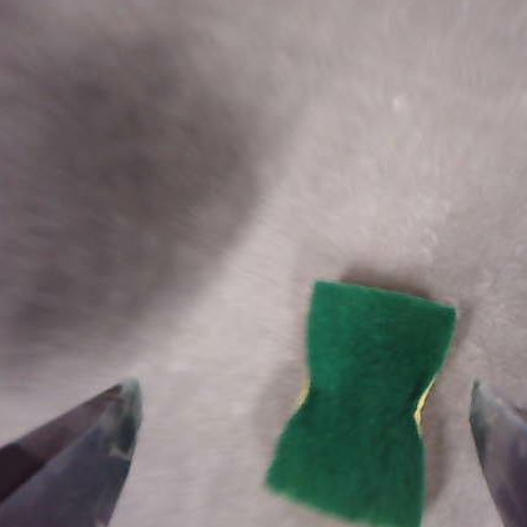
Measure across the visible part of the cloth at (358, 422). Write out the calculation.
Real span ≈ 10.2 cm
Endpoints: (340, 517), (385, 290)
Span in the image = √((385 - 340)² + (517 - 290)²) = 231 px
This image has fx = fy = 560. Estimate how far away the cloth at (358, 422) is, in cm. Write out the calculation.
Depth = focal length × real span / span in the image = 560 × 10.2 / 231 = 24.7 cm
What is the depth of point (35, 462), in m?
0.090
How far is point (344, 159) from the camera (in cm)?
32.2
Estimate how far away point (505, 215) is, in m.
0.302
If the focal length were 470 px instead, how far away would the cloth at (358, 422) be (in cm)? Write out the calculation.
Depth = focal length × real span / span in the image = 470 × 10.2 / 231 = 20.8 cm
